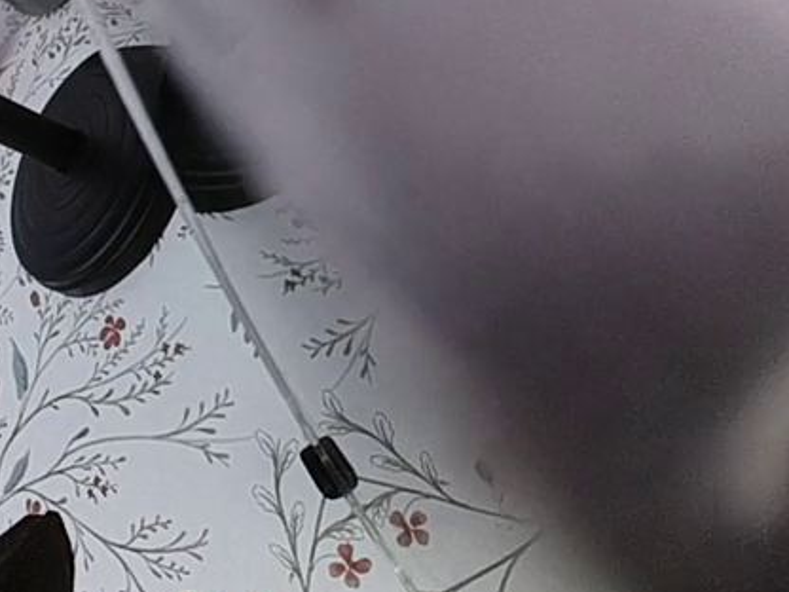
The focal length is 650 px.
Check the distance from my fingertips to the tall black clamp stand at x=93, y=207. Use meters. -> ~0.178 m
